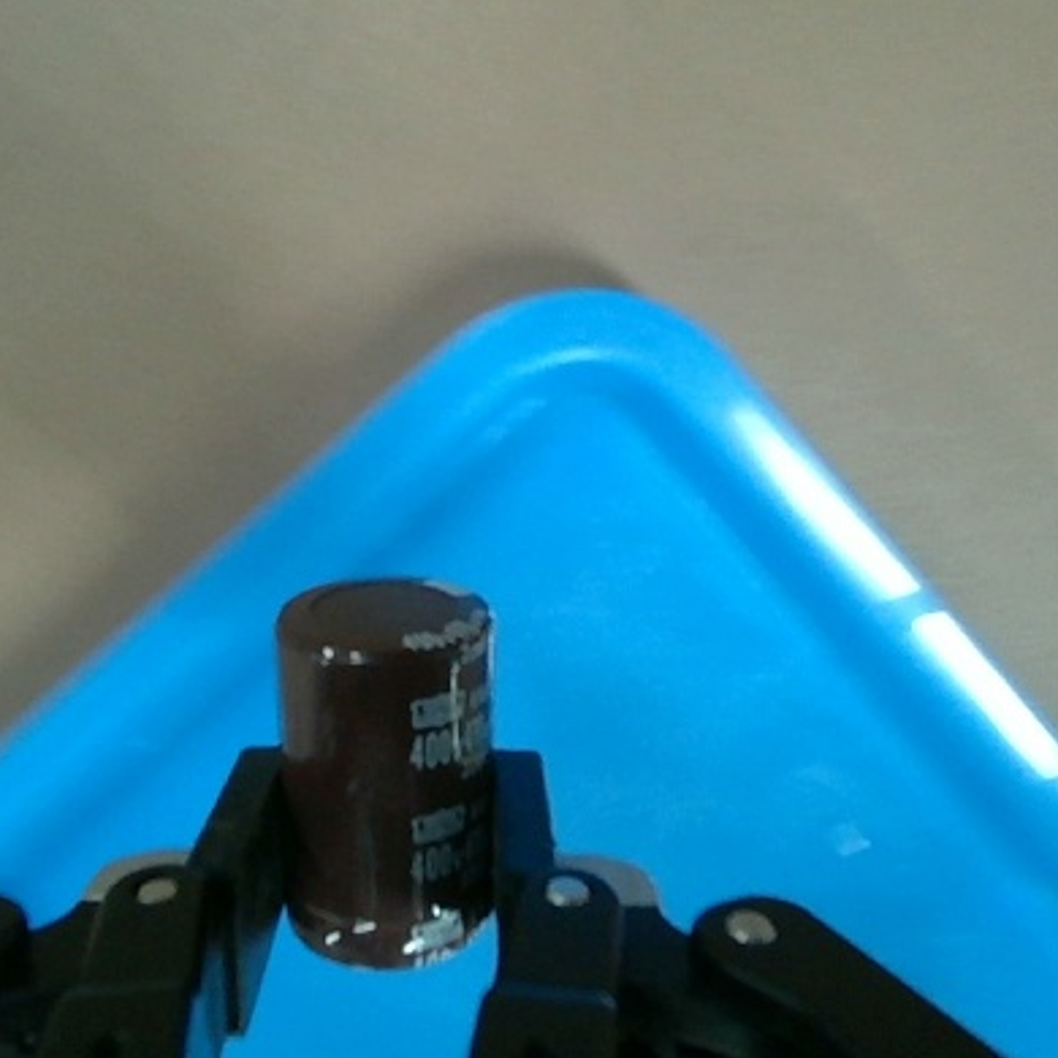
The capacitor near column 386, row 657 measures 3cm across.
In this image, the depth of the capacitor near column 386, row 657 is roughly 13cm.
